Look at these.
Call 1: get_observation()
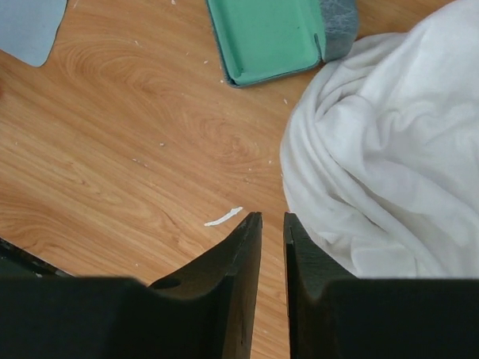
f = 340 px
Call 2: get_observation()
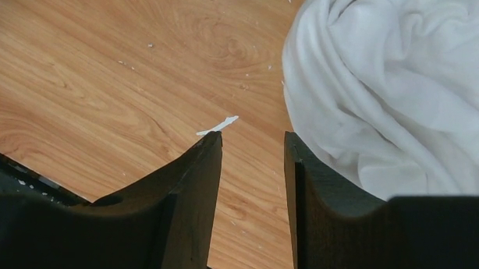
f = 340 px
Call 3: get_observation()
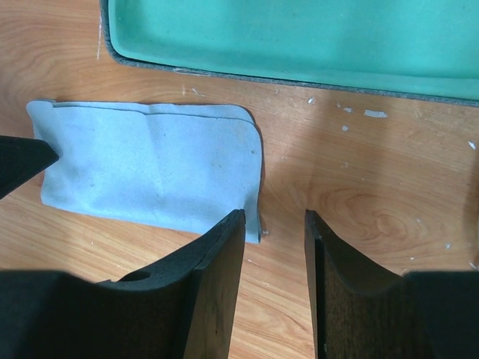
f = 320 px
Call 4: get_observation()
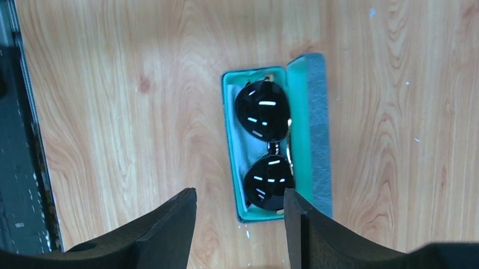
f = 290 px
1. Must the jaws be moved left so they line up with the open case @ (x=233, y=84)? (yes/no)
yes
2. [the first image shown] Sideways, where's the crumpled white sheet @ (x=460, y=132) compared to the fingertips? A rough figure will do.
That's 5 in to the right.
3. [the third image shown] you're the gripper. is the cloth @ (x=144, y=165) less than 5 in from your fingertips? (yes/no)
yes
